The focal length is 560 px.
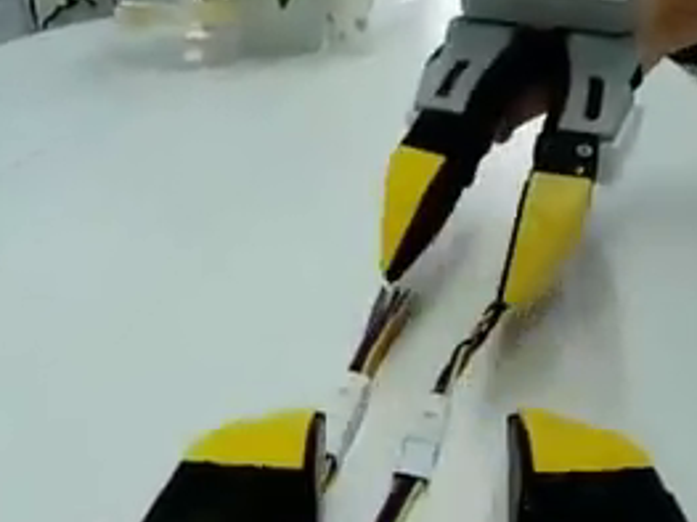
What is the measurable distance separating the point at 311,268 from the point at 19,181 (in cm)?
23.1

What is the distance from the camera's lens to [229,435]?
0.344ft

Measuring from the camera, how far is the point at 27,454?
0.156m

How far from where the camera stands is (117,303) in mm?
230

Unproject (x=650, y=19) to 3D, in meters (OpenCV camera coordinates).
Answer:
(0.160, -0.125, 0.246)

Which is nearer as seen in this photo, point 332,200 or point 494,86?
point 494,86

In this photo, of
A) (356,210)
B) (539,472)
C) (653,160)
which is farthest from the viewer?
(653,160)

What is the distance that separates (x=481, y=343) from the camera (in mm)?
208

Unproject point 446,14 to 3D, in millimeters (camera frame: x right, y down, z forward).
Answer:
(190, -489, 1027)

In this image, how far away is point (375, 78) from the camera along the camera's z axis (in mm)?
554

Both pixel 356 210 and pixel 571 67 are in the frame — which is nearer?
pixel 571 67

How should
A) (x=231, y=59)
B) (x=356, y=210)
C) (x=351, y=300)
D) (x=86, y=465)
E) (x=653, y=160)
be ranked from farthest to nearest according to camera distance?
(x=231, y=59) > (x=653, y=160) > (x=356, y=210) > (x=351, y=300) > (x=86, y=465)

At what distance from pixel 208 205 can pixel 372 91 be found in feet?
0.862

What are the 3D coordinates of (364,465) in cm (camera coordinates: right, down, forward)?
(0.3, 6.2, 16.2)

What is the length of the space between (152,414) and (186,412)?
0.040ft

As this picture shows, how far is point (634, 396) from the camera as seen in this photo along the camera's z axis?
6.93 inches

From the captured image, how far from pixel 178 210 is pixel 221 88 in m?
0.264

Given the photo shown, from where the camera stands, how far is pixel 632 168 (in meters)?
0.348

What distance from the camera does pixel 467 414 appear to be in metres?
0.178

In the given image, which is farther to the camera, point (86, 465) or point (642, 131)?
point (642, 131)

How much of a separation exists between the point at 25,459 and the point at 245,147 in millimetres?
277

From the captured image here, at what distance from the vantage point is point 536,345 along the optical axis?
0.669 ft

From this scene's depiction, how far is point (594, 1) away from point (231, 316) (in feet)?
0.637
